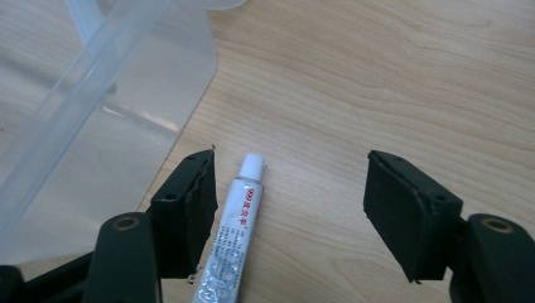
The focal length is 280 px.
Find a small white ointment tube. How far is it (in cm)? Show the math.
Pixel: (217, 287)
Edge pixels: (219, 226), (250, 236)
Span in the image = √((250 - 219)² + (236 - 226)²) = 33 px
Physical span ≈ 1.9 cm
Depth = focal length · physical span / span in the image = 280 · 1.9 / 33 = 16.1 cm
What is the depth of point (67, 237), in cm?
17.8
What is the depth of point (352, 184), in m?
0.186
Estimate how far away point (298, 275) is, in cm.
17.0
